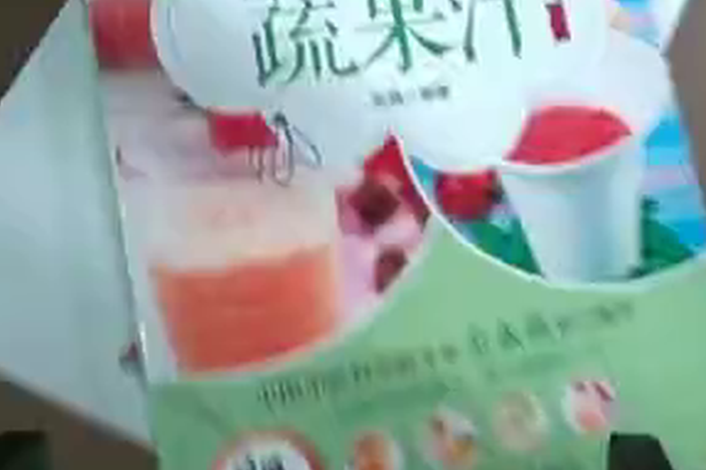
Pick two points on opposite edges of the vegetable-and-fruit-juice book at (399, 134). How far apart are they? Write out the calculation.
True span: about 17.4 cm
Endpoints: (116, 184), (670, 87)
Span in pixels = sqrt((670 - 116)^2 + (184 - 87)^2) = 562 px
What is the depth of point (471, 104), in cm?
28.7
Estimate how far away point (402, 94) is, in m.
0.281
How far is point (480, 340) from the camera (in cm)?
26.9
